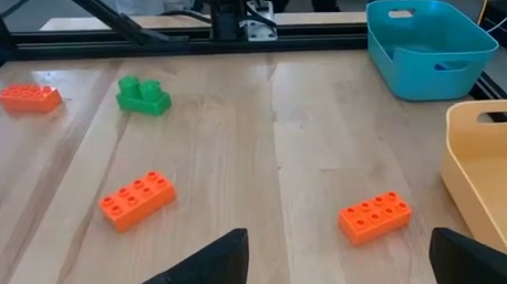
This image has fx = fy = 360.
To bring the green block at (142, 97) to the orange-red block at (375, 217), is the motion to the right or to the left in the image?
Right
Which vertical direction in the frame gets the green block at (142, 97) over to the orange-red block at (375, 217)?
Down
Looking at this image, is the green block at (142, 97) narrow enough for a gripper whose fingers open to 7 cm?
Yes
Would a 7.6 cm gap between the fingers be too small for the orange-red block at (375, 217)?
No
